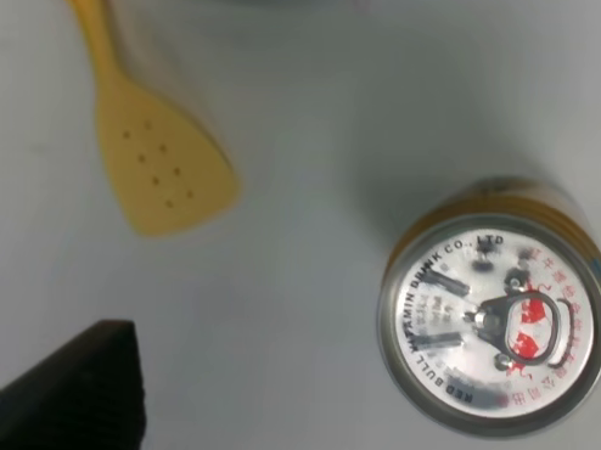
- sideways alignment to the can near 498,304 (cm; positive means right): +2.6
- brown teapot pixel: can't see any brown teapot
